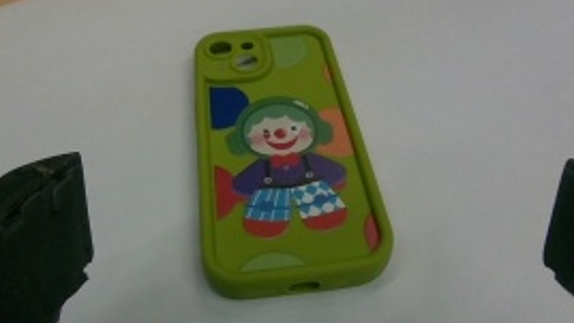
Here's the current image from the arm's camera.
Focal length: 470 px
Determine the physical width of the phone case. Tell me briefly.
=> Roughly 7.3cm.
